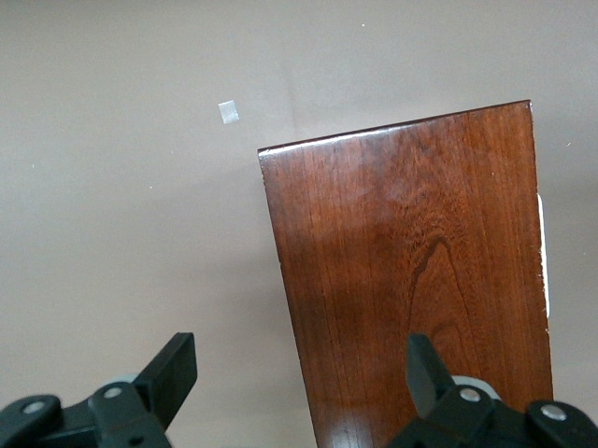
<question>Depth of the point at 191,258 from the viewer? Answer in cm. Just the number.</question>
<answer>57.4</answer>
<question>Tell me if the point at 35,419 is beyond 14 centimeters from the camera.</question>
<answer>No.</answer>
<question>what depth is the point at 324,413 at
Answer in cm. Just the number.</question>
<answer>38.5</answer>
